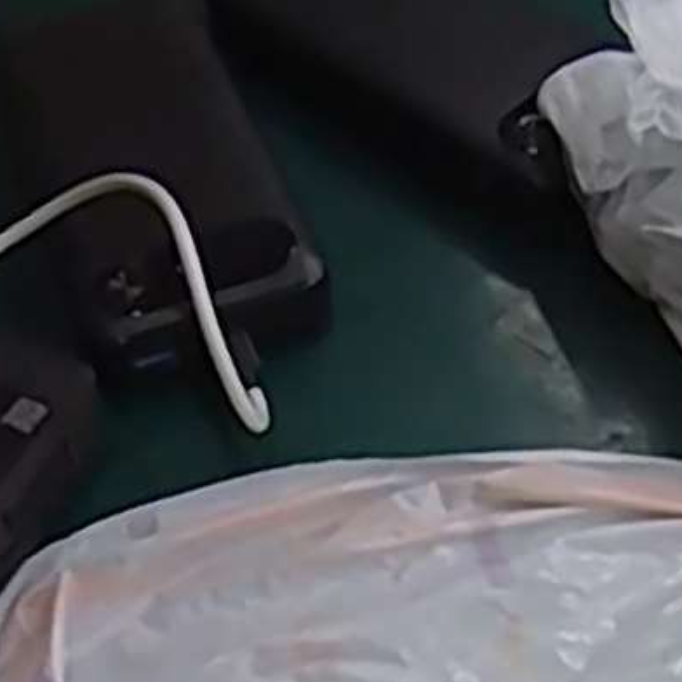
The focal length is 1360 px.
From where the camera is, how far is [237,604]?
33.9 centimetres

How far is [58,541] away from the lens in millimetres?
355

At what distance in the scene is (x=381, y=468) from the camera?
35.5cm

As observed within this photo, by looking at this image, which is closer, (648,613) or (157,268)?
(648,613)

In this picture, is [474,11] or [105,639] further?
[474,11]

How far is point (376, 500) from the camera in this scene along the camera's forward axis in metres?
0.35

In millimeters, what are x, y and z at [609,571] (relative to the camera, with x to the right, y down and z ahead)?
(67, 57, 336)

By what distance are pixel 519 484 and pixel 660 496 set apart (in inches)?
1.42

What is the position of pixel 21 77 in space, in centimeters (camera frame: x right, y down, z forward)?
(-10.9, -9.0, 47.7)

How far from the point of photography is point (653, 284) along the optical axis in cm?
38.4

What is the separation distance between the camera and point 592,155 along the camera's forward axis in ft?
1.25

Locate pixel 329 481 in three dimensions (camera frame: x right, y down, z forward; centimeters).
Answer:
(-0.3, 3.7, 35.5)

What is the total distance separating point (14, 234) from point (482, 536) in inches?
6.08

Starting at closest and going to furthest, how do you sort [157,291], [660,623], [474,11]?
[660,623]
[157,291]
[474,11]

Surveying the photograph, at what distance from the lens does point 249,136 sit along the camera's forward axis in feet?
1.45

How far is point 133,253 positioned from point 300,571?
0.341ft

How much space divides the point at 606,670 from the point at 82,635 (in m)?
0.13

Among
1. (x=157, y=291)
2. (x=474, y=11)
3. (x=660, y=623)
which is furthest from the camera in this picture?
(x=474, y=11)

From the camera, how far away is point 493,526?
1.122 feet

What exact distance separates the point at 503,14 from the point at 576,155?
0.352ft

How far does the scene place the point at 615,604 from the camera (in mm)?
331

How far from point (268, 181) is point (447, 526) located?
0.476 ft

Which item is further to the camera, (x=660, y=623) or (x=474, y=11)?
(x=474, y=11)
